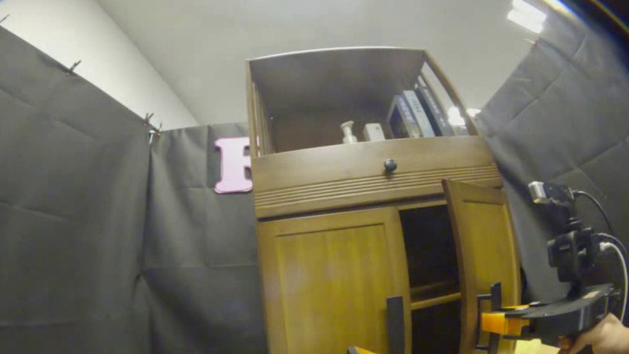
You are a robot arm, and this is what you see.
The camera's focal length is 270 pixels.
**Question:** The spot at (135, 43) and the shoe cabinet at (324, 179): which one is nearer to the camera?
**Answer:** Closer: the shoe cabinet at (324, 179)

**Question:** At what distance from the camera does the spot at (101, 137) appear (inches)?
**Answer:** The camera is 35.7 inches from the spot at (101, 137).

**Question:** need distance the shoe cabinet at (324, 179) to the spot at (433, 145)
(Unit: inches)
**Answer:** Around 11.8 inches, point to point.

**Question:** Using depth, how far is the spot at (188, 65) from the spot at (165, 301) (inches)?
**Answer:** It comes to 95.0 inches.

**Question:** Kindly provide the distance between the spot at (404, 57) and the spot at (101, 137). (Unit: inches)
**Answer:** Somewhere around 51.3 inches.

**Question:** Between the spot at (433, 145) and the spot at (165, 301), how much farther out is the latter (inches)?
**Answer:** 10.3 inches behind.

